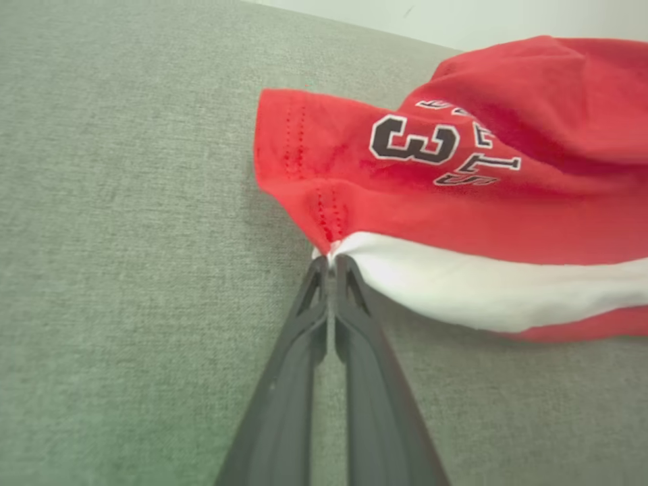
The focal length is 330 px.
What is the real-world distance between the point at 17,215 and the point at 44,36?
0.483 ft

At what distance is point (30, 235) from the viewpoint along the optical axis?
120 mm

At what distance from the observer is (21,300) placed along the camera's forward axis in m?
0.108

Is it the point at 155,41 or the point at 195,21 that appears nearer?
the point at 155,41

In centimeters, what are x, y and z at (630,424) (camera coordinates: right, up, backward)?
(13.9, -8.2, -13.5)

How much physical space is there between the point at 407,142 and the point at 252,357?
103mm

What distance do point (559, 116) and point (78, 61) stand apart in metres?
0.261

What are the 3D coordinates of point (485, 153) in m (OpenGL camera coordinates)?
(0.070, 0.039, -0.140)

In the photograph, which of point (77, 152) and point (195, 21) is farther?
point (195, 21)

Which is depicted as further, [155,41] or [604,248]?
[155,41]

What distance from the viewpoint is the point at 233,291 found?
0.125 meters

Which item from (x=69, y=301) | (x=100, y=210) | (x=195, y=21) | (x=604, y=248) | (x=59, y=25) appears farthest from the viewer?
(x=195, y=21)

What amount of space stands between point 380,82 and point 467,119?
133mm

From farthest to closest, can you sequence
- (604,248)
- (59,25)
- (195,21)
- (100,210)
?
(195,21)
(59,25)
(604,248)
(100,210)

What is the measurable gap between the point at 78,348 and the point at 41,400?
0.057ft

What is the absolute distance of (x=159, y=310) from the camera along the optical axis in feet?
0.381

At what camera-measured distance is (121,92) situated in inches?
6.89

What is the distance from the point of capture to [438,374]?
0.418ft

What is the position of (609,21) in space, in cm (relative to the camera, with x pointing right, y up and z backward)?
(52.2, 40.6, -57.3)

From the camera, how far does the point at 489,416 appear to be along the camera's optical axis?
123mm

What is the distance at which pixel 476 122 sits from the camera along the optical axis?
0.467ft

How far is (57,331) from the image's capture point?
0.105 m

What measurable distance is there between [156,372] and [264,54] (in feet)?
0.732
